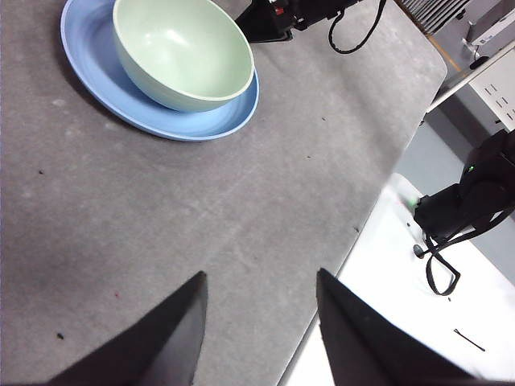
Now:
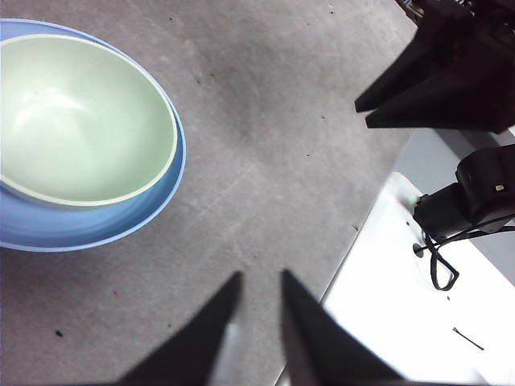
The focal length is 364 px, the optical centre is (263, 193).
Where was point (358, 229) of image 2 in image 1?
[359, 230]
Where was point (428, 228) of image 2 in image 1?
[428, 229]
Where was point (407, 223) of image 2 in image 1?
[408, 225]
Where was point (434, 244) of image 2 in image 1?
[434, 246]
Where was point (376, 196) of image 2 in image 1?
[377, 197]
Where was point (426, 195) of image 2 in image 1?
[426, 196]
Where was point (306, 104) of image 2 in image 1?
[306, 106]
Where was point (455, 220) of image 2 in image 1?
[456, 221]
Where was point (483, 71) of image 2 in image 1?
moved
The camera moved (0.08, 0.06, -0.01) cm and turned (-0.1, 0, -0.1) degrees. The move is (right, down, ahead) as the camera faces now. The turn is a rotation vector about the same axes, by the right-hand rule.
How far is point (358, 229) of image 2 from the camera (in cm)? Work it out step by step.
Same point in image 1: (359, 230)
Lens distortion: small
Without the rotation = (359, 230) rotated by (0.1, 0, 0.1) degrees = (359, 230)
Shift in x = 359 − 358 = 1 px, too small to triangulate
Depth ≈ 44.6 cm
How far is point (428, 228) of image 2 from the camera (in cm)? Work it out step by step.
Same point in image 1: (428, 229)
Lens distortion: small
Without the rotation = (428, 229) rotated by (0.1, 0, 0.1) degrees = (428, 229)
Shift in y = 229 − 228 = 1 px, too small to triangulate
Depth ≈ 49.2 cm
